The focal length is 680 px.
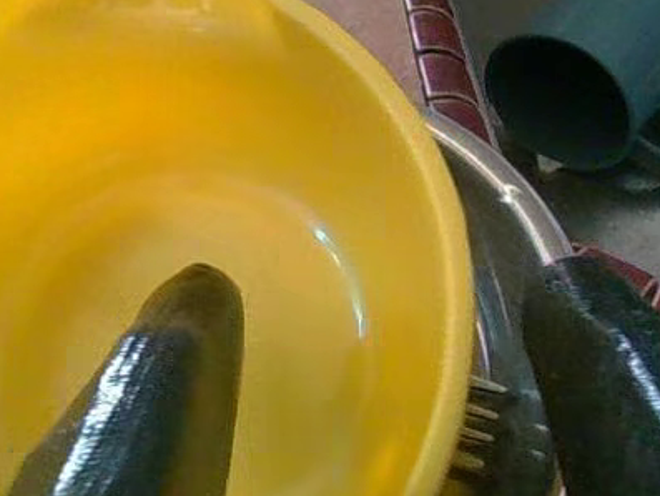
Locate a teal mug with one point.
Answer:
(584, 74)

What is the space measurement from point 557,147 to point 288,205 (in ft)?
0.843

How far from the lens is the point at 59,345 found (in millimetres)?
145

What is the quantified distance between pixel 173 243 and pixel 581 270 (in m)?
0.088

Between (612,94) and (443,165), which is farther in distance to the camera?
(612,94)

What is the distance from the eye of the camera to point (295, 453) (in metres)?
0.122

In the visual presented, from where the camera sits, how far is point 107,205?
0.149m

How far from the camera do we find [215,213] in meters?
0.144

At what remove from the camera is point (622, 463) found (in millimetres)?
68

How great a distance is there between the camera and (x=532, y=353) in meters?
0.096

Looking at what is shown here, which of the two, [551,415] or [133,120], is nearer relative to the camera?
[551,415]

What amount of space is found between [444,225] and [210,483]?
0.040 m

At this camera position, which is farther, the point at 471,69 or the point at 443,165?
the point at 471,69

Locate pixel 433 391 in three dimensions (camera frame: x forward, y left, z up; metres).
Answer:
(0.073, -0.011, -0.016)

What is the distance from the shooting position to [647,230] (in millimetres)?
333

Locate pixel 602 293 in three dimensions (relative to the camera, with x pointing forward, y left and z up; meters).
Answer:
(0.082, -0.033, -0.006)

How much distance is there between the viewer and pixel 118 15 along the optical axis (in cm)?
12.8

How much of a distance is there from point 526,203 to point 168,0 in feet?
0.251
